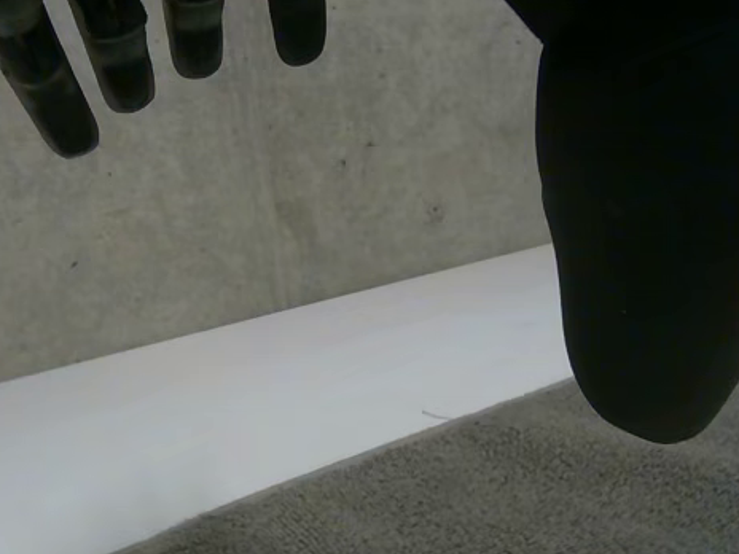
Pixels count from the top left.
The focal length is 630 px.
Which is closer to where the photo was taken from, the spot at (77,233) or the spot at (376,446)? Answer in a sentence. I'd say the spot at (376,446).
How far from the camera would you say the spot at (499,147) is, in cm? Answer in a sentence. That's 81.9 cm.
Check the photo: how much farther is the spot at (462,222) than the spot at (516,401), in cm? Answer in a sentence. Depth difference is 40.9 cm.
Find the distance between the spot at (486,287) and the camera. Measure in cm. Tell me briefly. Estimated at 69.0 cm.
